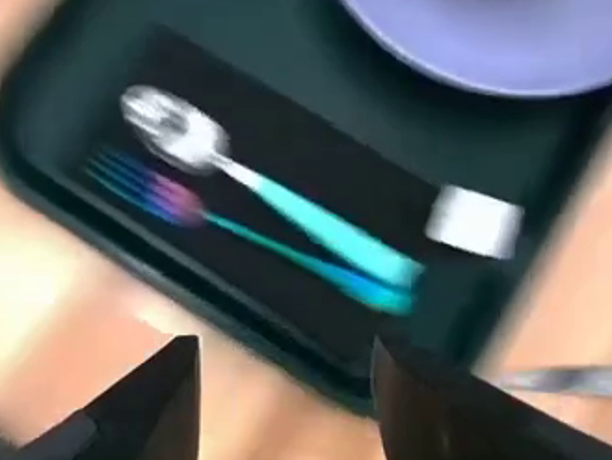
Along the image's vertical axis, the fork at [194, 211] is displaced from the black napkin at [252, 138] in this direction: down.
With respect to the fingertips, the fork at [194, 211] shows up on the left side of the frame.
